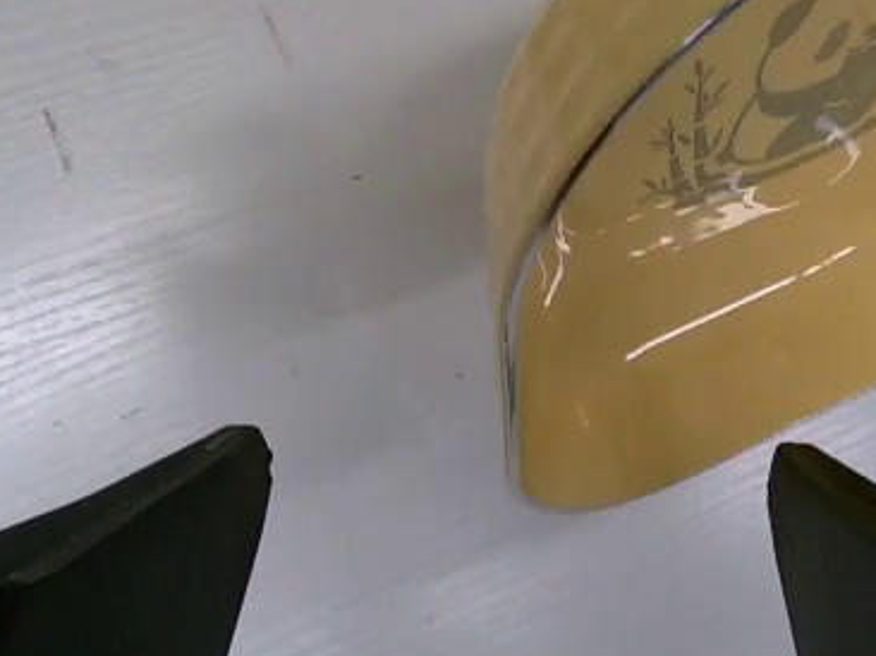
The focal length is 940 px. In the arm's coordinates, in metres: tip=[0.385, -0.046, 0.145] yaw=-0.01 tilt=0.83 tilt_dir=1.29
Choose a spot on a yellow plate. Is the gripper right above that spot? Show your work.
Yellow plate: at (776, 173)
Spot straight below the gripper: (408, 365)
Error right in the picture ≈ 0.057 m
Error up in the picture ≈ 0.048 m
Picture right, in the arm's axes = (cos(yaw), sin(yaw)) = (cos(-0.01), sin(-0.01)) = (1.000, -0.010)
Picture up, in the arm's axes = (-sin(yaw), cos(yaw)) = (0.010, 1.000)
Move = error right × picture right + error up × picture up = 0.057 × (1.000, -0.010) + 0.048 × (0.010, 1.000) = (0.057, 0.047) m
Target = tip + move = (0.385, -0.046) + (0.057, 0.047) = (0.442, 0.001) m
Length of the move = √(0.057² + 0.047²) = 0.074 m
Lined up (within 0.02 m)? 0.074 ≥ 0.02, so no
